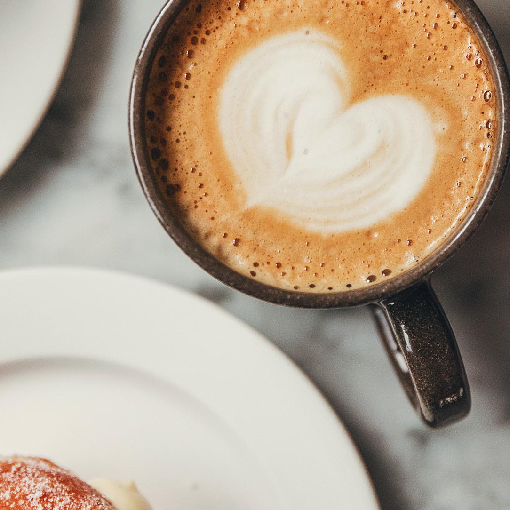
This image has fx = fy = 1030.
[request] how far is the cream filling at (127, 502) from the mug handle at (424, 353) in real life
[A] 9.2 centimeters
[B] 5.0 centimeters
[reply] A
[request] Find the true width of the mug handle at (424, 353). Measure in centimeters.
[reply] 1.5 centimeters.
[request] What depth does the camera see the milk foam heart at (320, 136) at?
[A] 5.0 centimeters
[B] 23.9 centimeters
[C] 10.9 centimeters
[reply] B
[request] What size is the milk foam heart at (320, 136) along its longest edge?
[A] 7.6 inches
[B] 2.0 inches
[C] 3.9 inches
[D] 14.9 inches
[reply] B
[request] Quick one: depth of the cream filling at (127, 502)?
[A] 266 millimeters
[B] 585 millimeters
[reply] A
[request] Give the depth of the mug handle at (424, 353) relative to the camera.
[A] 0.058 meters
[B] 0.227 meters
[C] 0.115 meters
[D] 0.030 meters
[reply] B
